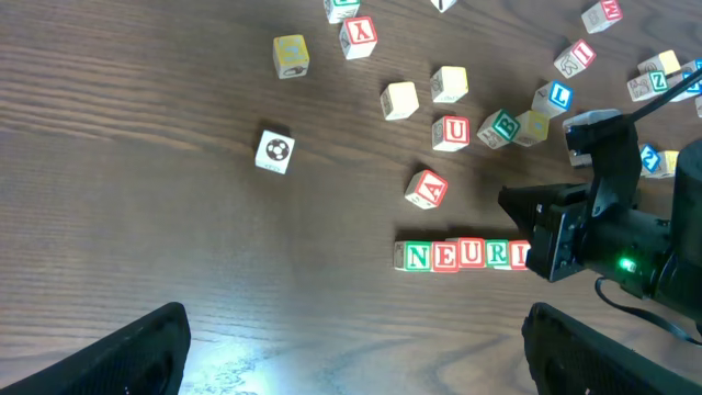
Q1. If the robot's leftward approach in the camera view was meant to end in line with the red-faced cube near <452, 126>, which error did it make, stopped short or overshot?
A1. overshot

Q2. For the red-faced cube near <452, 126> to have a smaller x coordinate than the yellow-faced cube near <291, 55>, which way must the x-axis increase across the image: left or right?
A2. left

Q3. Is pulling the yellow-faced cube near <291, 55> to the left in the photo a way to move it away from the green-faced cube near <412, 251>?
A3. yes

